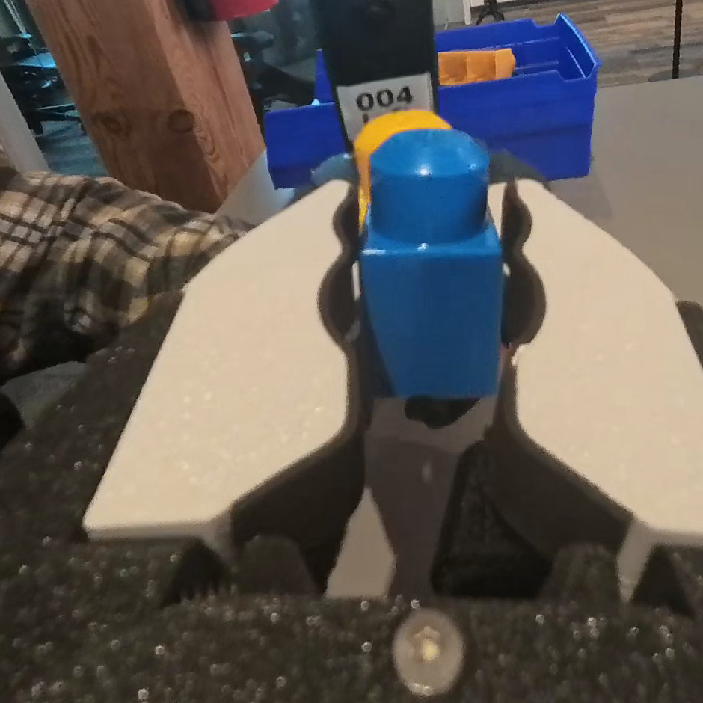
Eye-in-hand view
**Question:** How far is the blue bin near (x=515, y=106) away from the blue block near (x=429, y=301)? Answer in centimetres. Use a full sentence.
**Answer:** A straight line from the blue bin near (x=515, y=106) to the blue block near (x=429, y=301) would be 39.4 cm long.

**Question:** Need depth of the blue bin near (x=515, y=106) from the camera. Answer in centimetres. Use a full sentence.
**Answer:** The range from the camera to the blue bin near (x=515, y=106) is 45.0 cm.

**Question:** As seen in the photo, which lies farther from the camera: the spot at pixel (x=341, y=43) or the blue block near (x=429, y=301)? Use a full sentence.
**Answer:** Between the blue block near (x=429, y=301) and the spot at pixel (x=341, y=43), the one that lies farther from the camera is the spot at pixel (x=341, y=43).

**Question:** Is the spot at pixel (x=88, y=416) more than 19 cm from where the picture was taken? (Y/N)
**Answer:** N.

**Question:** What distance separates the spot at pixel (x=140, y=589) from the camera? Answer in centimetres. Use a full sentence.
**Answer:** The range from the camera to the spot at pixel (x=140, y=589) is 6.5 cm.

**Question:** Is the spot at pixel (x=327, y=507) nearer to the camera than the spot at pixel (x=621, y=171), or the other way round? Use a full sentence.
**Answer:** Of the spot at pixel (x=621, y=171) and the spot at pixel (x=327, y=507), the one in front from the camera's view is the spot at pixel (x=327, y=507).

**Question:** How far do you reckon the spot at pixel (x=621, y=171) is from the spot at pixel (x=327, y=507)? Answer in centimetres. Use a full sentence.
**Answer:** Going straight from the spot at pixel (x=621, y=171) to the spot at pixel (x=327, y=507) covers 51.1 cm.

